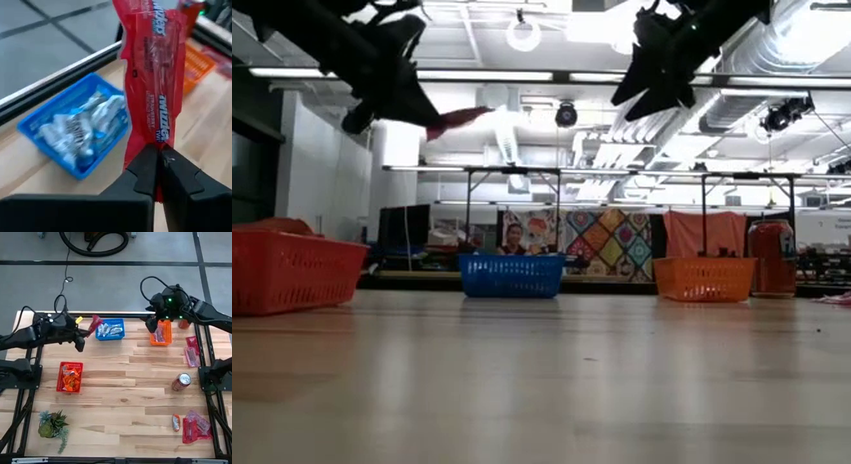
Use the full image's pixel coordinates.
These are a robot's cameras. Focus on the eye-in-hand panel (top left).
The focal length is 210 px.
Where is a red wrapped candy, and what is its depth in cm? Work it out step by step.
Pixel: (150, 71)
Edge pixels: (124, 85), (183, 81)
Size in the image = √((183 − 124)² + (85 − 81)²) = 59 px
Actual size ≈ 3.2 cm
Depth = focal length × actual size / size in the image = 210 × 3.2 / 59 = 11.4 cm
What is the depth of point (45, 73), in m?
1.54
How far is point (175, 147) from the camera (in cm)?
38.2
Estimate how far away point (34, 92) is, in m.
0.35
